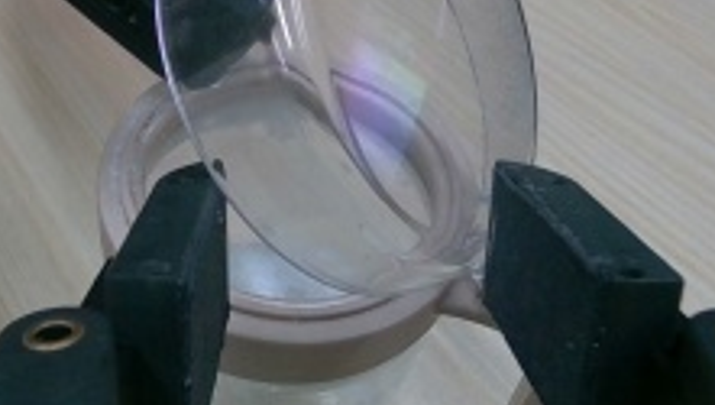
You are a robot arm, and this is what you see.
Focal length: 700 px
please estimate depth for point (583, 183)
A) 58.7 cm
B) 29.7 cm
B
Which of these two is further from the camera: point (289, 69), point (98, 393)?
A) point (289, 69)
B) point (98, 393)
A
Please tell me the depth of point (638, 351) as seen from the camera.
A) 16.3 cm
B) 7.6 cm
C) 11.1 cm
D) 23.9 cm
B
What's the depth to point (564, 370)?
A) 8.0 cm
B) 4.1 cm
A
